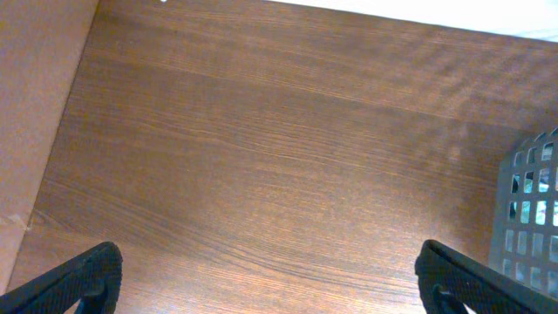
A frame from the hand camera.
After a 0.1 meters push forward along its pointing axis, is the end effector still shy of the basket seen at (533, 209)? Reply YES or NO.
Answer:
YES
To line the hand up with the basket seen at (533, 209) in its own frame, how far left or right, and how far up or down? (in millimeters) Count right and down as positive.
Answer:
301, 129
